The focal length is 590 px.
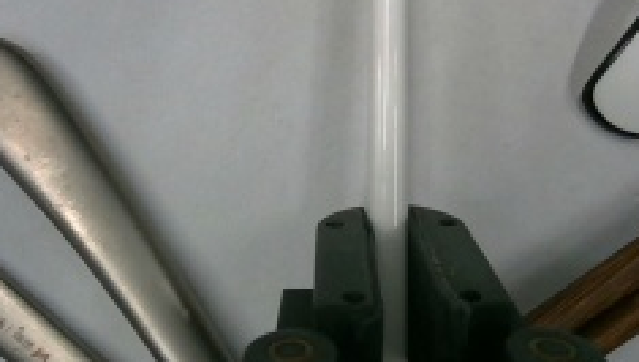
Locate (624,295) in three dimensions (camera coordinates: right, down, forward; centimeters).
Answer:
(5.6, 2.1, 10.6)

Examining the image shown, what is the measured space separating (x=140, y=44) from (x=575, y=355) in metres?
0.095

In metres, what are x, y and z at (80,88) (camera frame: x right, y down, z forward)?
(-0.047, -0.018, 0.118)

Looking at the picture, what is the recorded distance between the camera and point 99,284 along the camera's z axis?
11.9cm

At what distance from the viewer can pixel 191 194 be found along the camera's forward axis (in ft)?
0.388

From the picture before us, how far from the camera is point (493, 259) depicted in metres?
0.117

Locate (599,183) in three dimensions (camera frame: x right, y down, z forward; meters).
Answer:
(0.056, 0.001, 0.117)

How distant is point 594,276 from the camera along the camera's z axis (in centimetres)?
10.7

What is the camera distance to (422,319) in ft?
0.277

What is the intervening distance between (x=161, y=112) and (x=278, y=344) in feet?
0.209

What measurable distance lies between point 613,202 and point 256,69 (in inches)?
2.99

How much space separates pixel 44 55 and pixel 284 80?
0.154 feet

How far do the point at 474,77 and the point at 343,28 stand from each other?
27mm

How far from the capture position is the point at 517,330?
7.3 centimetres

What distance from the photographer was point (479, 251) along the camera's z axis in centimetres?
8.4

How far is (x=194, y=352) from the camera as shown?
0.114 m

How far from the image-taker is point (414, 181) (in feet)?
0.378

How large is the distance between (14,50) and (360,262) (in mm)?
80
